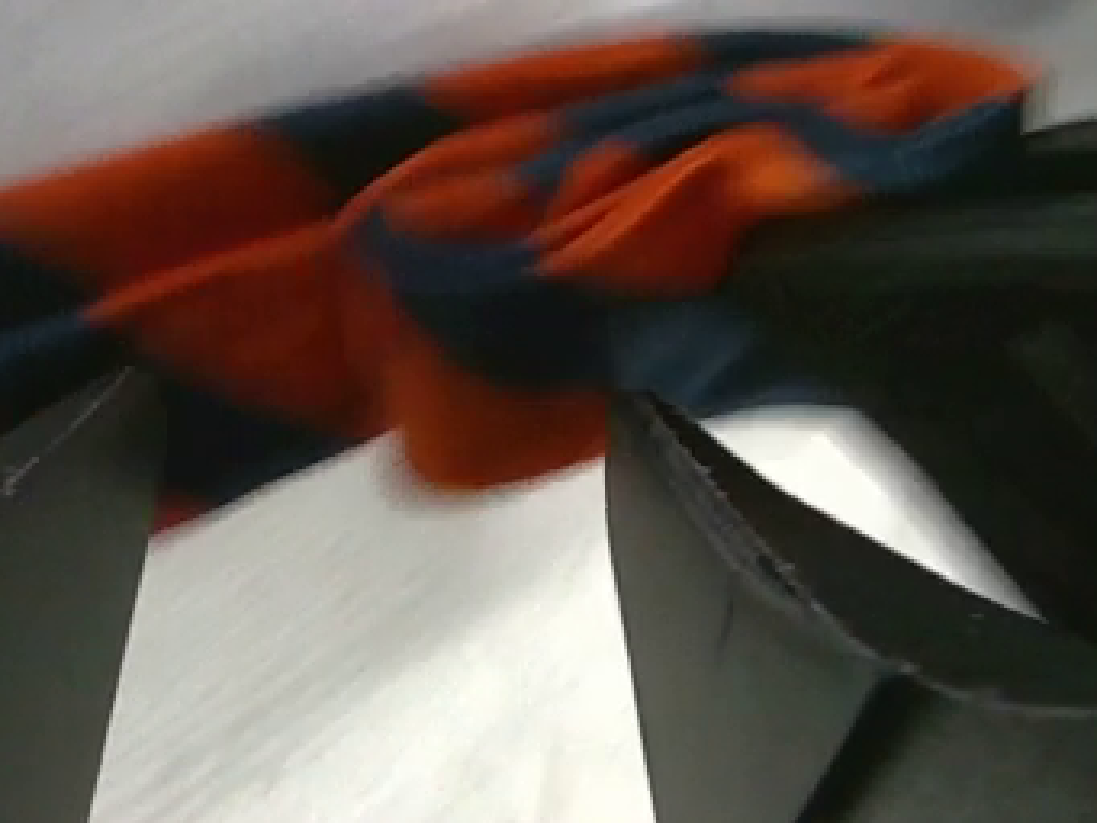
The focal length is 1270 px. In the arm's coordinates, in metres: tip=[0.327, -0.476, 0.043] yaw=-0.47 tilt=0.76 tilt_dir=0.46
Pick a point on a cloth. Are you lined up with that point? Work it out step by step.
Cloth: at (448, 258)
Going straight down, the gripper lands at: (314, 361)
Error right in the image ≈ 0.010 m
Error up in the image ≈ 0.018 m
Image right, in the arm's axes = (cos(yaw), sin(yaw)) = (cos(-0.47), sin(-0.47)) = (0.892, -0.453)
Image up, in the arm's axes = (-sin(yaw), cos(yaw)) = (0.453, 0.892)
Move = error right × image right + error up × image up = 0.010 × (0.892, -0.453) + 0.018 × (0.453, 0.892) = (0.017, 0.012) m
New position = tip + move = (0.327, -0.476) + (0.017, 0.012) = (0.344, -0.464) m
Distance to move = √(0.017² + 0.012²) = 0.021 m
Lined up (within 0.02 m)? 0.021 ≥ 0.02, so no
